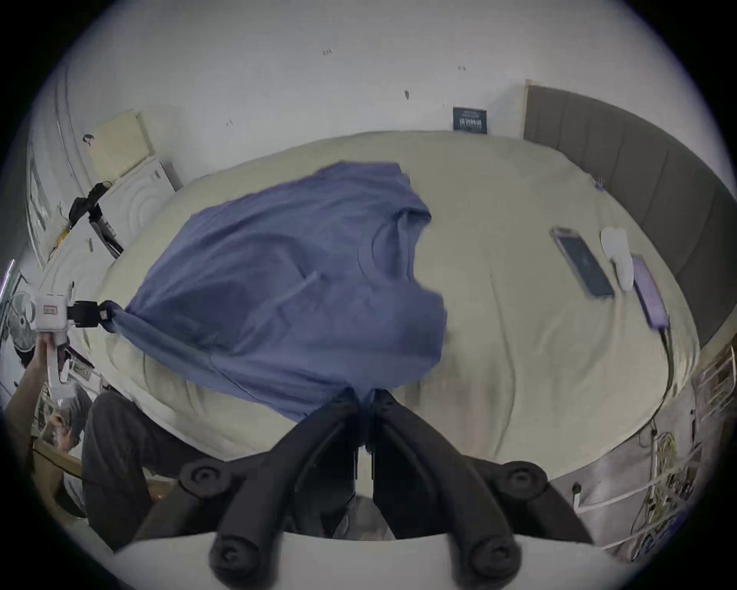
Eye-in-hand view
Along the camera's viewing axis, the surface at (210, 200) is 58.3 cm out.
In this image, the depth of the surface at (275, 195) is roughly 42.7 cm.
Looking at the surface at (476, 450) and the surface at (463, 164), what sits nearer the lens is the surface at (476, 450).
